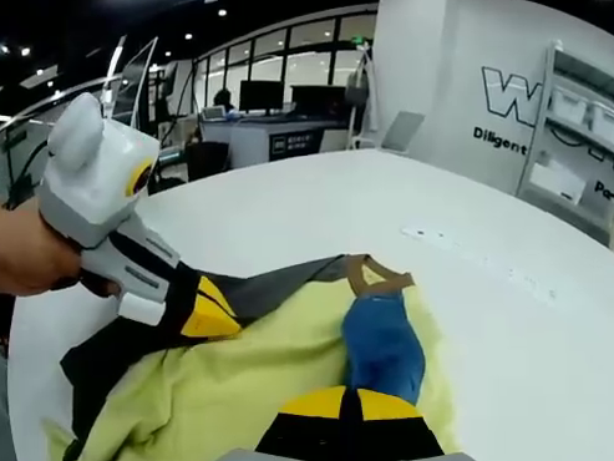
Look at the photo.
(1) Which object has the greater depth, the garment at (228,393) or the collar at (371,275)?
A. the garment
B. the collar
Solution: B
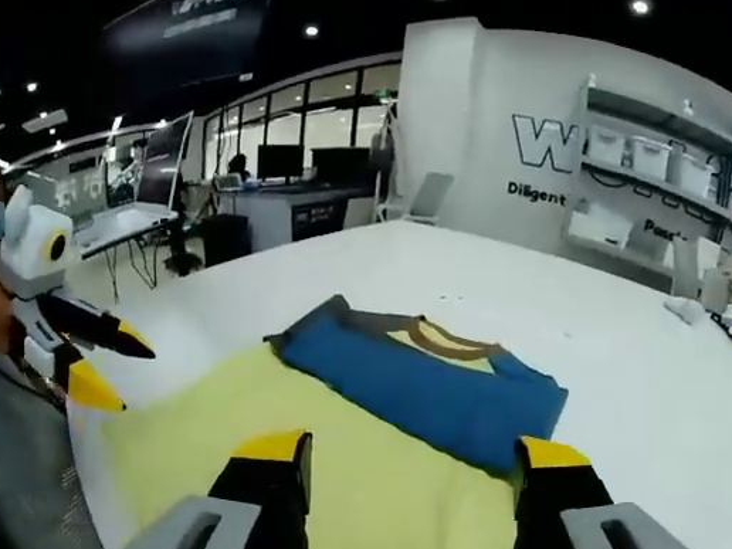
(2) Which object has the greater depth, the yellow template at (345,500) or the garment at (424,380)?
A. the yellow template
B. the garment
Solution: B
